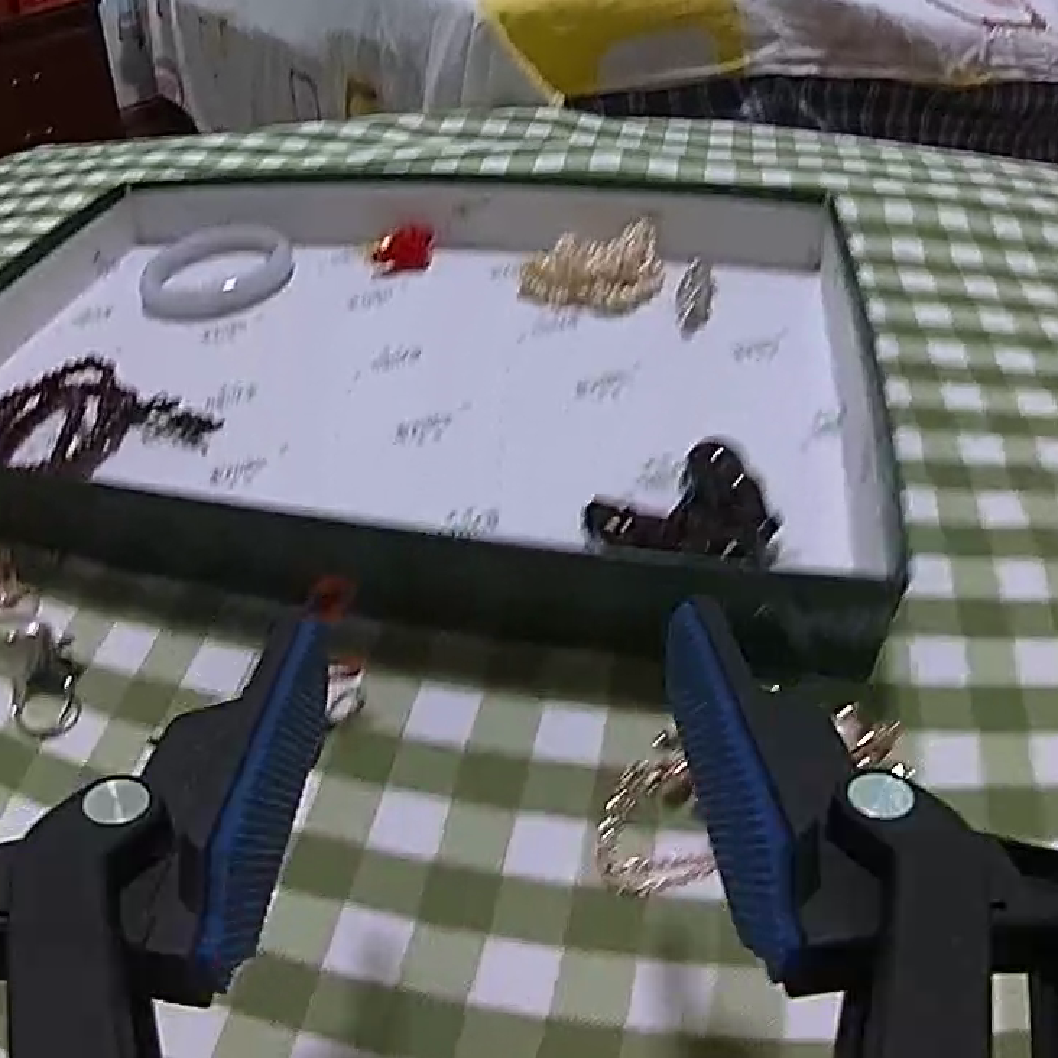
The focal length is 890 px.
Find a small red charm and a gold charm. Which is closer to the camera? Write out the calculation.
Small red charm: pixel (405, 250), depth ≈ 36.5 cm
Gold charm: pixel (613, 276), depth ≈ 32.9 cm
Comparison: 32.9 < 36.5
Closer: gold charm
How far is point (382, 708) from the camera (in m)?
0.195
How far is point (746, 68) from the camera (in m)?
0.650
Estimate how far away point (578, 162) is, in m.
0.437
